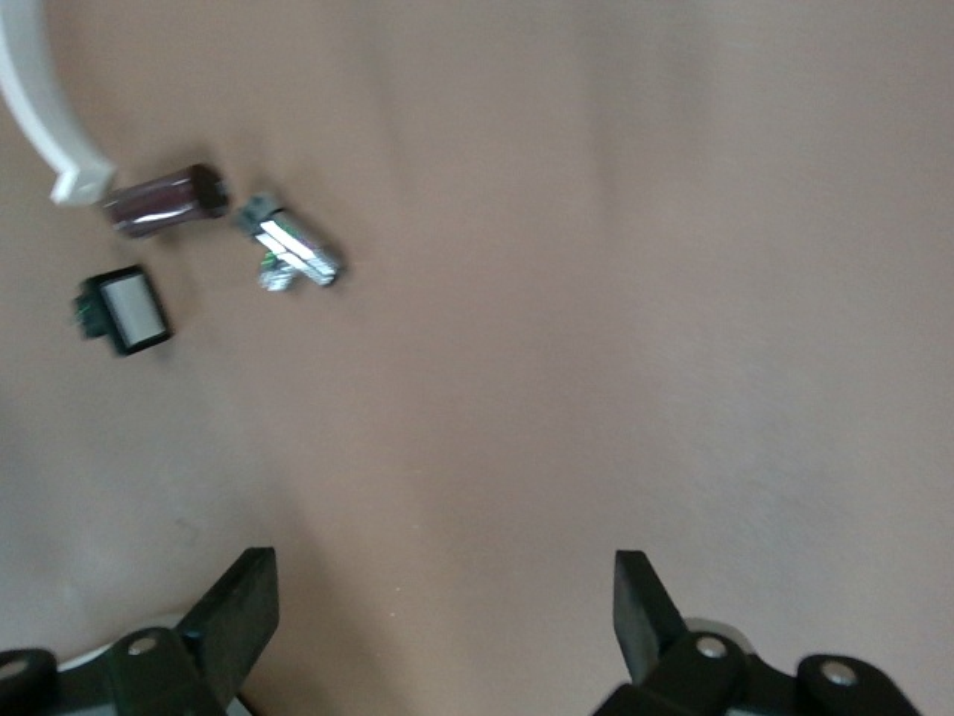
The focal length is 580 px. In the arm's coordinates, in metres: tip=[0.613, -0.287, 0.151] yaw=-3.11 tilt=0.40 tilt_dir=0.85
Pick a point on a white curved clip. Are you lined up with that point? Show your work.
White curved clip: at (32, 88)
Going straight down, the gripper lands at: (544, 375)
Offset right in the picture ≈ -0.290 m
Offset up in the picture ≈ 0.146 m
Picture right, in the arm's axes = (cos(yaw), sin(yaw)) = (cos(-3.11), sin(-3.11)) = (-1.000, -0.032)
Picture up, in the arm's axes = (-sin(yaw), cos(yaw)) = (0.032, -1.000)
Move = offset right × picture right + offset up × picture up = -0.290 × (-1.000, -0.032) + 0.146 × (0.032, -1.000) = (0.295, -0.137) m
New position = tip + move = (0.613, -0.287) + (0.295, -0.137) = (0.908, -0.424) m
Distance to move = √(0.295² + (-0.137)²) = 0.325 m
Lined up (within 0.02 m)? 0.325 ≥ 0.02, so no
